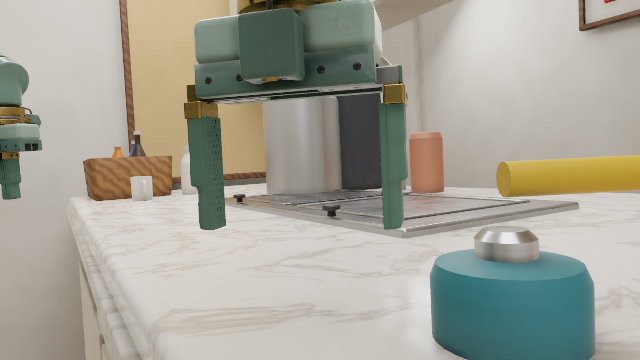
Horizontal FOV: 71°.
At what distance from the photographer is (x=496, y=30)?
297.0cm

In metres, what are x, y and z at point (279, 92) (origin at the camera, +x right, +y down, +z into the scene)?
(-0.025, -0.053, 0.272)

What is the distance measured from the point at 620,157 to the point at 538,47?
279.7cm

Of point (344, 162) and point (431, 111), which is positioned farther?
point (431, 111)

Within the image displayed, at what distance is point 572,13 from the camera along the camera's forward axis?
2537mm

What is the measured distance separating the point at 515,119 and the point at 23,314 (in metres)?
3.027

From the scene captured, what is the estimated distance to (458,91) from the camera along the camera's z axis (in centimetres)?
327.8

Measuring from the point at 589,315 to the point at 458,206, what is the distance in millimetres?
678

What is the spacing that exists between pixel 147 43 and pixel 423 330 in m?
2.555

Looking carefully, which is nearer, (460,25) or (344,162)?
(344,162)

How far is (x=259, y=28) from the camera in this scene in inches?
9.48

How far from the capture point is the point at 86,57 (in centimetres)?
240.4

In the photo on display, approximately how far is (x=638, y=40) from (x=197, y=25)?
267.6 centimetres

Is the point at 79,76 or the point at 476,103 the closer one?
the point at 79,76

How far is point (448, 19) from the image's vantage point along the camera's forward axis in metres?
3.315

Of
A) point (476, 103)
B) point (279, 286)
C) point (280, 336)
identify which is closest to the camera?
point (280, 336)

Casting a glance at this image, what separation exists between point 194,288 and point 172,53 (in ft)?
7.778

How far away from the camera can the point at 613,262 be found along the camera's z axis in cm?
47.7

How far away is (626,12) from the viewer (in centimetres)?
226.4

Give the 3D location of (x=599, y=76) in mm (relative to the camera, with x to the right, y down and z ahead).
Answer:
(1517, -562, 2434)

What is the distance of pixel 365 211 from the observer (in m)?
0.919

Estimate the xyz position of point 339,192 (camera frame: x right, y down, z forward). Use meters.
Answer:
(0.065, 0.042, 1.490)

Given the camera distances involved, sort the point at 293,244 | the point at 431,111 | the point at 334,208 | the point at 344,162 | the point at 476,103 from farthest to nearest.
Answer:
the point at 431,111, the point at 476,103, the point at 344,162, the point at 334,208, the point at 293,244
